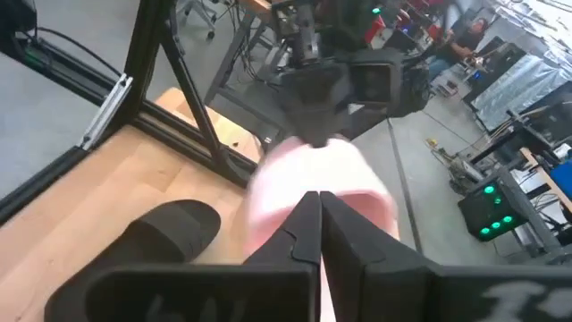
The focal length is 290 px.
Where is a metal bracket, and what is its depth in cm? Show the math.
Position in the image: (105, 112)
Edges: (83, 149), (128, 76)
Apparent span = √((128 - 83)² + (149 - 76)²) = 86 px
True span ≈ 14.9 cm
Distance = focal length × true span / apparent span = 290 × 14.9 / 86 = 50.2 cm
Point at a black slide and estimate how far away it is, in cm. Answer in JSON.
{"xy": [167, 237], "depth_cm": 40.5}
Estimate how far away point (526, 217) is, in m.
2.78
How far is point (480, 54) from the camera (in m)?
4.27
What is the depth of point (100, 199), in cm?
46.5
